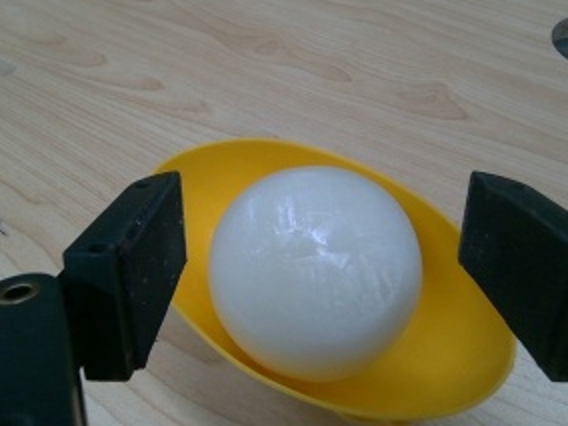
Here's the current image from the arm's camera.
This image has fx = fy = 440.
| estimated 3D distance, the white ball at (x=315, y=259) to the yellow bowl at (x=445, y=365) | 5.0 centimeters. |
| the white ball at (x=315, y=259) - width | 6.4 centimeters. |
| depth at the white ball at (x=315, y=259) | 12.4 centimeters. |
